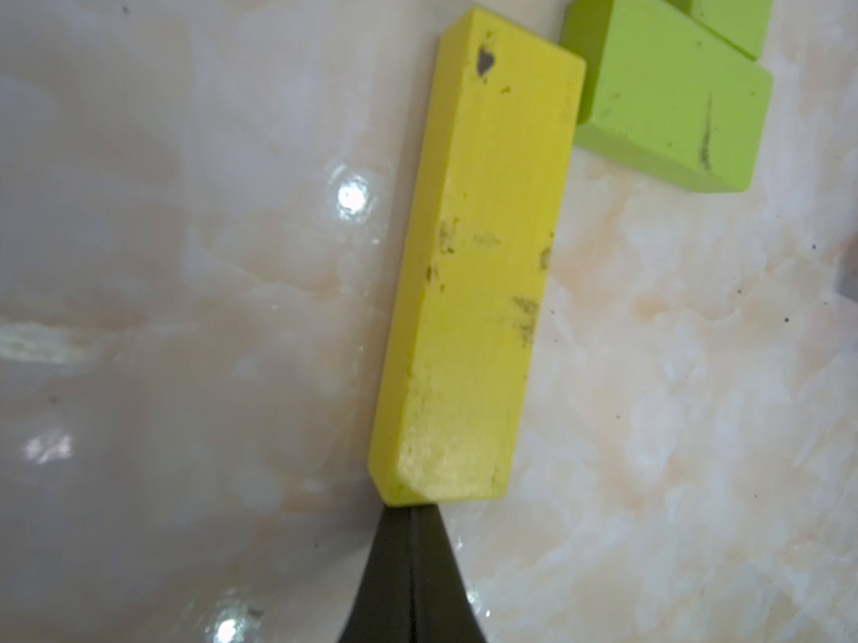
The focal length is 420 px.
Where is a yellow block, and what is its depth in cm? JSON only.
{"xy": [506, 93], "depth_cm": 7.7}
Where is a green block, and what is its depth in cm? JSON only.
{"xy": [675, 96], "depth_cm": 9.7}
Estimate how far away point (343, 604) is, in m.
0.10
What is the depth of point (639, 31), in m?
0.09
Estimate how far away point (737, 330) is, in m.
0.14
